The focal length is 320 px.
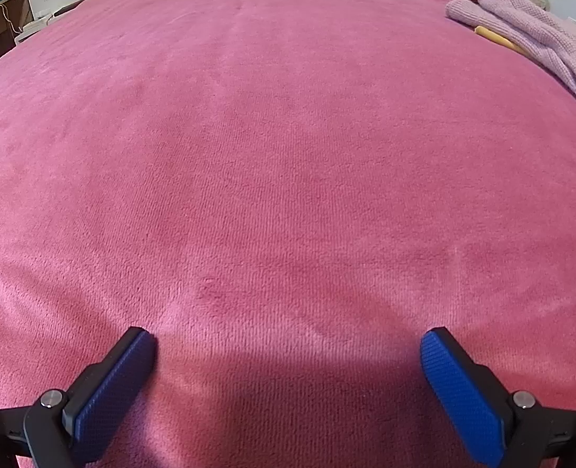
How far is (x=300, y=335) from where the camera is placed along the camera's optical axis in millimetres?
99

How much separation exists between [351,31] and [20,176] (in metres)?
0.320

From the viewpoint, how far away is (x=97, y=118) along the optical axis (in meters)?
0.188

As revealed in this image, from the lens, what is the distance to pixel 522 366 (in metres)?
0.087

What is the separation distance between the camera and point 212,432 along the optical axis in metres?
0.082

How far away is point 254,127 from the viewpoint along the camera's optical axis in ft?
0.558

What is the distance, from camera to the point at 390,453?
3.01 inches

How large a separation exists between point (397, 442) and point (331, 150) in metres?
0.130

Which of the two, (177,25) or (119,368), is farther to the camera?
(177,25)

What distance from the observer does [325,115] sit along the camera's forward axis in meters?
0.178

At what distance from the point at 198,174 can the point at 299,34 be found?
0.704 ft

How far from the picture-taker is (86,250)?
0.392ft

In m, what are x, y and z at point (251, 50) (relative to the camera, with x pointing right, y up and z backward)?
(-0.031, 0.157, -0.245)

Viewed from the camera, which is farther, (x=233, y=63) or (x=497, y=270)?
(x=233, y=63)

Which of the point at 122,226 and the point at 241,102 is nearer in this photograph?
the point at 122,226

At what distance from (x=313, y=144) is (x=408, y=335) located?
10.4cm

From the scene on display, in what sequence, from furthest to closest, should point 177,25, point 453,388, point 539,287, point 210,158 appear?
point 177,25, point 210,158, point 539,287, point 453,388

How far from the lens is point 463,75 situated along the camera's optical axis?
0.219m

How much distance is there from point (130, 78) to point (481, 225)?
10.51 inches

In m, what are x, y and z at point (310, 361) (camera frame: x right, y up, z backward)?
(0.007, -0.039, -0.094)

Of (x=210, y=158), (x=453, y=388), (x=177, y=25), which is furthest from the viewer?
(x=177, y=25)

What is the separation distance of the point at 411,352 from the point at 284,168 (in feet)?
0.317

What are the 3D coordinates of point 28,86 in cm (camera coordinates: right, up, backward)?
(-30.2, 17.0, -25.9)
